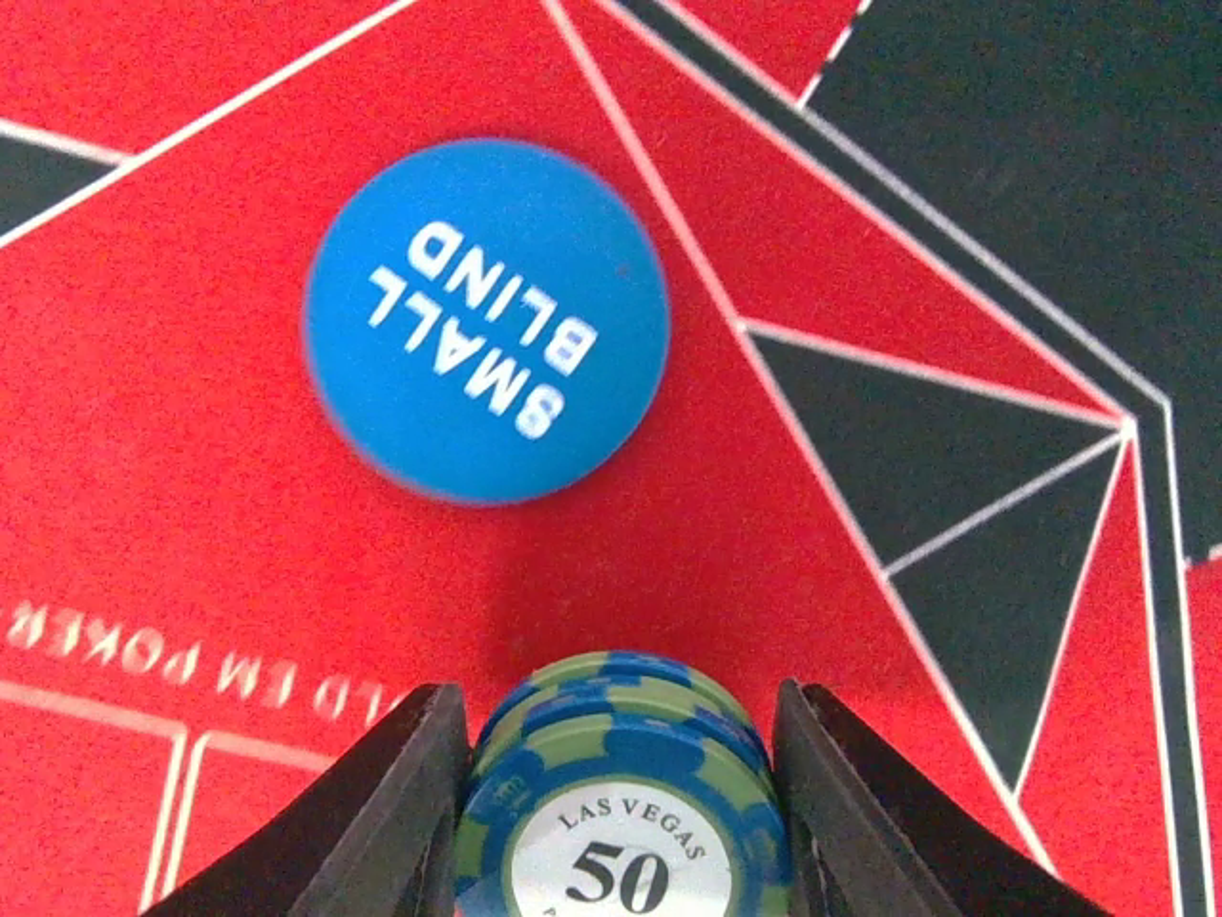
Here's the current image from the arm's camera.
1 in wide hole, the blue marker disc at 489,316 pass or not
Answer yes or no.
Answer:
no
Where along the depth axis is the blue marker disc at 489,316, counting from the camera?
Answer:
It's roughly 100 mm from the lens.
